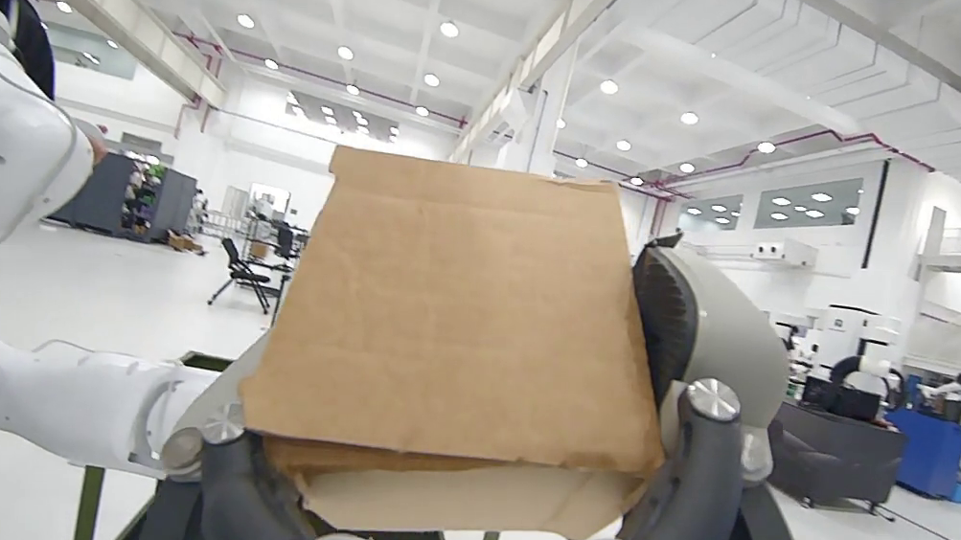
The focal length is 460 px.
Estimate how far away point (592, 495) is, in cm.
9.1
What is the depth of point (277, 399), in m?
0.084
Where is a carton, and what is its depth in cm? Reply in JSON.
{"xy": [453, 369], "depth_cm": 8.9}
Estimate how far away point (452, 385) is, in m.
0.088
